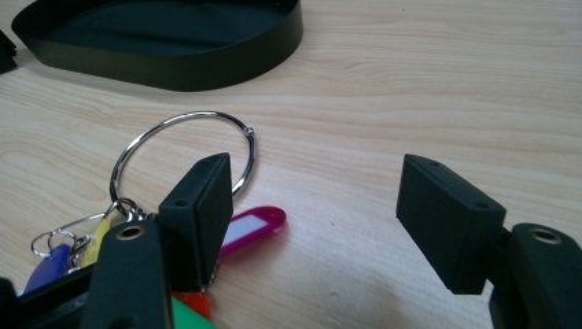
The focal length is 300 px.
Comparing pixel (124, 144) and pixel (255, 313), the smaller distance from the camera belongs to pixel (255, 313).
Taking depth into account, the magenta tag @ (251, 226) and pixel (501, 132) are 143 mm apart.
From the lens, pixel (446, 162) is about 153 mm away.
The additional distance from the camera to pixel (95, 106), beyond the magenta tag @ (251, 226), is 98 mm.
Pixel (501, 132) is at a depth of 162 mm.
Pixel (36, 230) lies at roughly 156 mm from the camera.
